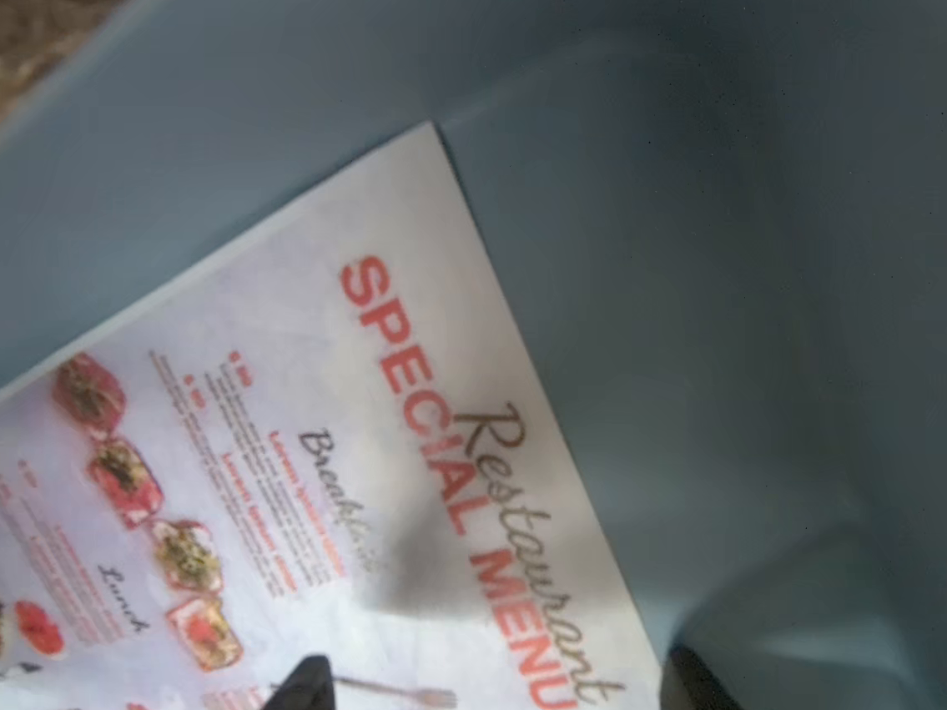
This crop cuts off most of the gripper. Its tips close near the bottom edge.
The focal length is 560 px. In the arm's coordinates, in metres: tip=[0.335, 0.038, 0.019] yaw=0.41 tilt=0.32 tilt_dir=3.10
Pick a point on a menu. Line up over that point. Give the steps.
Menu: pixel (273, 476)
Where the gripper would land: (510, 647)
Gap right in the image ≈ -0.047 m
Gap up in the image ≈ 0.026 m
Image right, in the arm's axes = (cos(yaw), sin(yaw)) = (cos(0.41), sin(0.41)) = (0.917, 0.399)
Image up, in the arm's axes = (-sin(yaw), cos(yaw)) = (-0.399, 0.917)
Move = gap right * image right + gap up * image up = -0.047 * (0.917, 0.399) + 0.026 * (-0.399, 0.917) = (-0.053, 0.005) m
New position = tip + move = (0.335, 0.038) + (-0.053, 0.005) = (0.282, 0.043) m
Distance to move = sqrt((-0.053)^2 + 0.005^2) = 0.053 m
Lined up before moving (within 0.02 m)? 0.053 >= 0.02, so no
